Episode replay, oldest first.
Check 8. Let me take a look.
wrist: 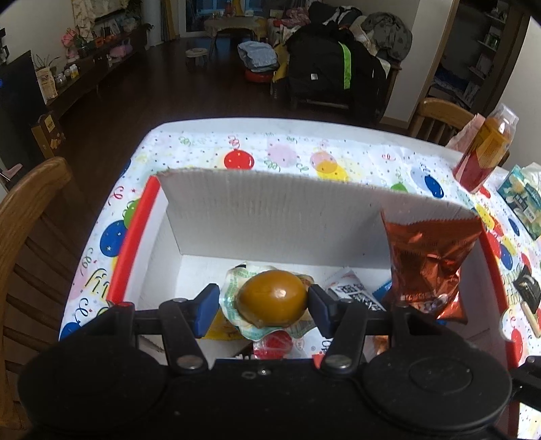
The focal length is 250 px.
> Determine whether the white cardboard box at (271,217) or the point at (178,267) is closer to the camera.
Closer: the white cardboard box at (271,217)
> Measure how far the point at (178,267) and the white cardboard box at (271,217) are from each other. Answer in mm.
About 105 millimeters.
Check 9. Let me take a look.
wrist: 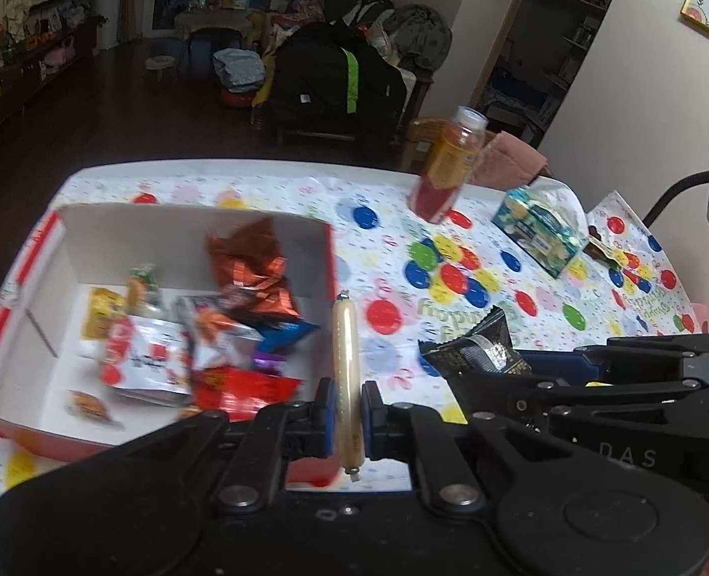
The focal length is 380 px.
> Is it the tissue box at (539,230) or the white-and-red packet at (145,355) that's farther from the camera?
It would be the tissue box.
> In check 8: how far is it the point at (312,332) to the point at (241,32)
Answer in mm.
Straight line: 3374 millimeters.
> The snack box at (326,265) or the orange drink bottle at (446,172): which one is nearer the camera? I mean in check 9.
Pretty sure it's the snack box.
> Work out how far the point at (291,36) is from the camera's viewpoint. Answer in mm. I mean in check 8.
Looks like 1383 millimeters.
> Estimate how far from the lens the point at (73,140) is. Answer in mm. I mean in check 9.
The depth is 1651 millimeters.
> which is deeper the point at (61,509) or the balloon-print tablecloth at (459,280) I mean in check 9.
The balloon-print tablecloth at (459,280) is the more distant one.
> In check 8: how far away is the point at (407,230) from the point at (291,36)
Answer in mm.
About 1832 millimeters, straight-line.
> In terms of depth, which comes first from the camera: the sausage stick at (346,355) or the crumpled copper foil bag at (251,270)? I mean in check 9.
The sausage stick is in front.
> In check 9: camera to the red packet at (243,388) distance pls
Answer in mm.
The depth is 261 millimeters.
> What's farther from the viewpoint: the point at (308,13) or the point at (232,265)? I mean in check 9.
The point at (308,13) is deeper.
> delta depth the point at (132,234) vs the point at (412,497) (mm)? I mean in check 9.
My estimate is 250 millimeters.
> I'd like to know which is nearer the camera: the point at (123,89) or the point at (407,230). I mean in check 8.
That's the point at (407,230).
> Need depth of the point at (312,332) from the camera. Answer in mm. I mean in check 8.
Roughly 168 millimeters.
